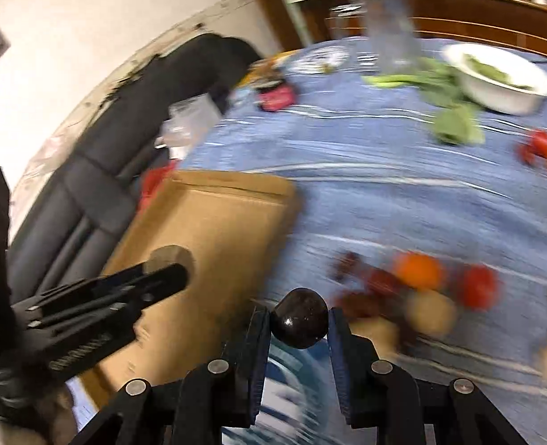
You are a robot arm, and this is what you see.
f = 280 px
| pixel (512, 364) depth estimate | 11.1 centimetres. |
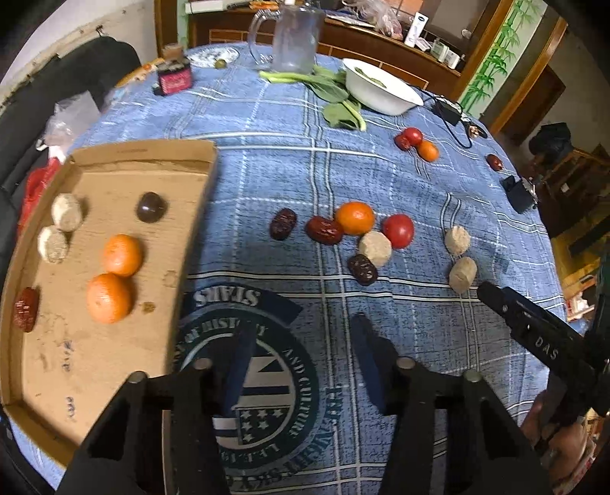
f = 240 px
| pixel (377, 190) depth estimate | 23.6 centimetres. |
